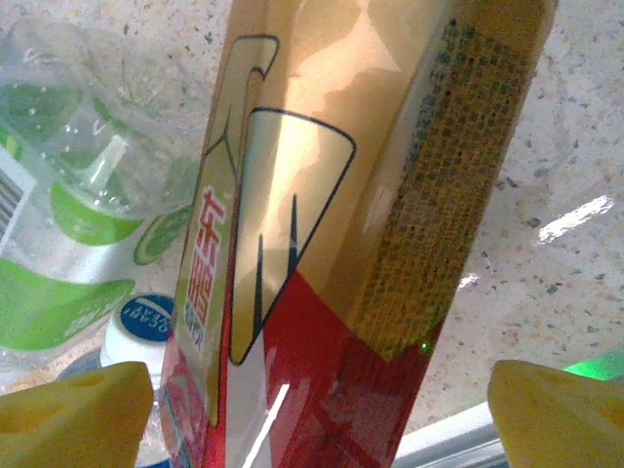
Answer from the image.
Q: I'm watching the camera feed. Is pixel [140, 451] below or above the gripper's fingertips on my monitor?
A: below
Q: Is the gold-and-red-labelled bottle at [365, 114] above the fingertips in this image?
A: yes
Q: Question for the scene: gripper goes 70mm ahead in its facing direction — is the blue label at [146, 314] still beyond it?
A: no
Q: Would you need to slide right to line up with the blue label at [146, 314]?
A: no
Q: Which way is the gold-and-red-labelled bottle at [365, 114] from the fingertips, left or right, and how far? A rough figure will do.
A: 7mm right
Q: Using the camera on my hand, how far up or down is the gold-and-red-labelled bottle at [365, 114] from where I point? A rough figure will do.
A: 63mm up
